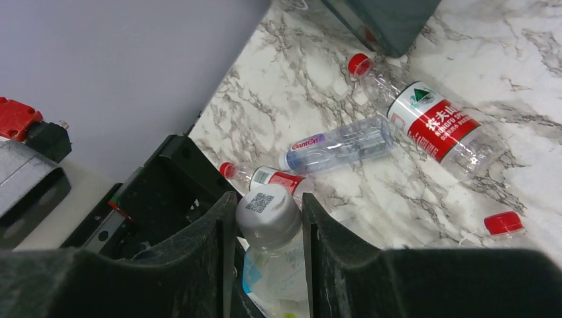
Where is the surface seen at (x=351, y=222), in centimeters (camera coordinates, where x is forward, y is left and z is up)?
(44.7, -10.6, -9.6)

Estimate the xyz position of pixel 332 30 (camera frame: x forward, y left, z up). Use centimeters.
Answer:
(49.0, -8.4, 22.3)

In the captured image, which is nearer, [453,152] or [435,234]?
[453,152]

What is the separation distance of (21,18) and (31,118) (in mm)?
438

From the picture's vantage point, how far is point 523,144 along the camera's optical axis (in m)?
0.332

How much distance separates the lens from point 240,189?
58.6cm

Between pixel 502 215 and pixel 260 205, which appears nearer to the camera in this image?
pixel 260 205

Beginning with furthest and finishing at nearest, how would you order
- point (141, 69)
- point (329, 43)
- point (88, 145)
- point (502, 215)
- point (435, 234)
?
point (88, 145)
point (141, 69)
point (329, 43)
point (435, 234)
point (502, 215)

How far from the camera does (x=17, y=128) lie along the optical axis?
121mm

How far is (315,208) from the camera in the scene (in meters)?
0.114

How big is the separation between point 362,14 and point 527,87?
0.219 metres

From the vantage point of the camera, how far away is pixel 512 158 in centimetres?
33.7

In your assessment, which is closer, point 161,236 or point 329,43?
point 161,236

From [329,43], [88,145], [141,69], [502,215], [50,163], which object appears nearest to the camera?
[50,163]

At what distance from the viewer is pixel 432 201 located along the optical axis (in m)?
0.384

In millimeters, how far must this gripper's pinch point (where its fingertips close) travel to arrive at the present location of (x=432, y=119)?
268

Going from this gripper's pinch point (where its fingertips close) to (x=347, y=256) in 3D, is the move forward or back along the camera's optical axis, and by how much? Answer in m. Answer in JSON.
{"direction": "back", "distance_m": 0.081}

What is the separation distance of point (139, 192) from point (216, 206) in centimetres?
8.1

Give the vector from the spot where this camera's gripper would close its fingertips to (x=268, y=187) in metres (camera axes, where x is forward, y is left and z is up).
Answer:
(-0.009, 0.001, 0.006)

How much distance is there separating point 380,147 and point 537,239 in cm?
20.3

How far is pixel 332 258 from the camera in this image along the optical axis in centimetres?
6.4

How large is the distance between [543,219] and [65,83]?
0.733 metres

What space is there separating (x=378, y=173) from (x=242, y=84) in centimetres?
34.4

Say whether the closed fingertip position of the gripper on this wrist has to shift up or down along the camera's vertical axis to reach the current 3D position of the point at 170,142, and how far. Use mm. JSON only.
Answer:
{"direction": "up", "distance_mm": 30}

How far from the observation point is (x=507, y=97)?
0.345 metres

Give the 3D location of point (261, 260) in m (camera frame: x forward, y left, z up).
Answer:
(0.145, 0.011, -0.050)

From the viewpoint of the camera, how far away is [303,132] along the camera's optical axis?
514 mm
